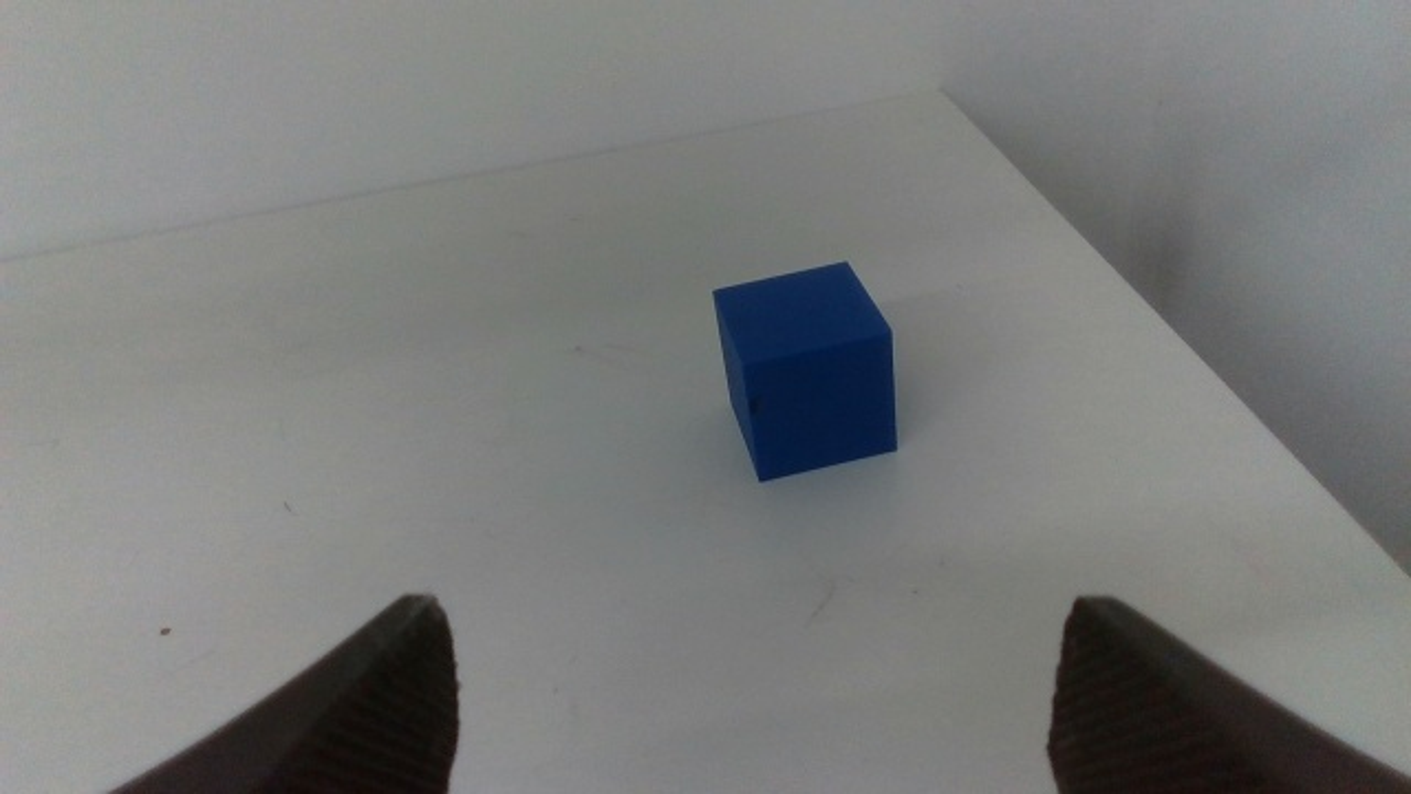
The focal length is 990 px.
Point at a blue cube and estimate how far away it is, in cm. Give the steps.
Pixel: (805, 369)
Opposite edges: (791, 275), (832, 464)
Size in pixels = sqrt((832 - 791)^2 + (464 - 275)^2) = 193 px
Actual size ≈ 6.9 cm
Depth = focal length * actual size / size in pixels = 990 * 6.9 / 193 = 35.4 cm
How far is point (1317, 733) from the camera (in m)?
0.085
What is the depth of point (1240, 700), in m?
0.090
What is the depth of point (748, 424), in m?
0.341
